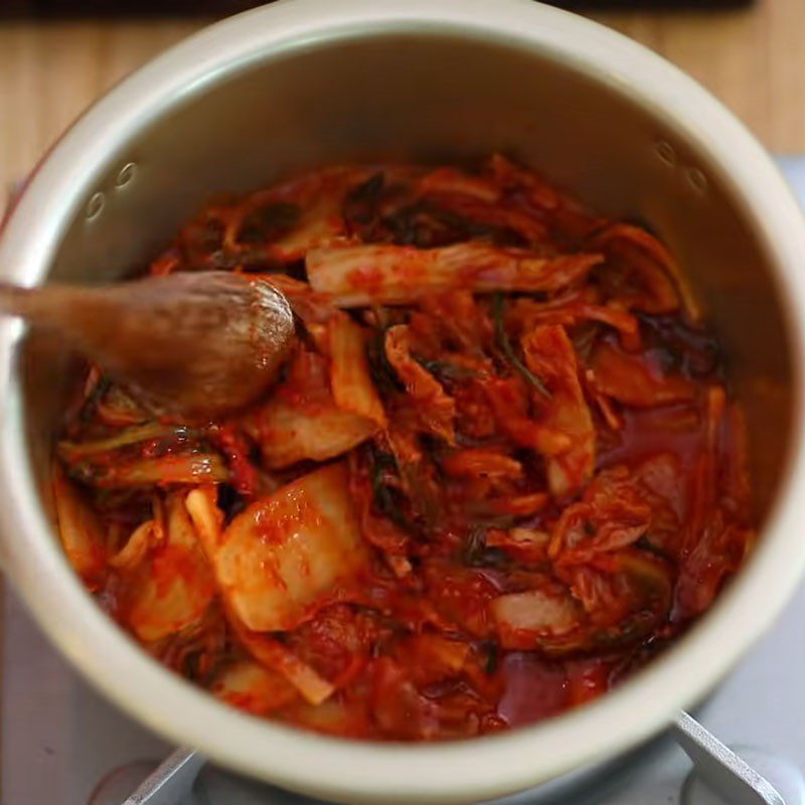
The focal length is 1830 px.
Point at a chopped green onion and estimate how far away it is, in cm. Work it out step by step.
Location: (510, 348)
Opposite edges: (492, 296), (542, 395)
Span in the image = √((542 - 492)² + (395 - 296)²) = 111 px
Actual span ≈ 3.1 cm
Depth = focal length × actual span / span in the image = 1830 × 3.1 / 111 = 51.1 cm
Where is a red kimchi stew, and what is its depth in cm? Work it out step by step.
Location: (422, 463)
Opposite edges: (74, 564), (723, 372)
Span in the image = √((723 - 74)² + (564 - 372)²) = 677 px
Actual span ≈ 18.6 cm
Depth = focal length × actual span / span in the image = 1830 × 18.6 / 677 = 50.3 cm
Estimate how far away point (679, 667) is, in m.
0.428
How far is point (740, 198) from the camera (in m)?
0.471
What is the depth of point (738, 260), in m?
0.491
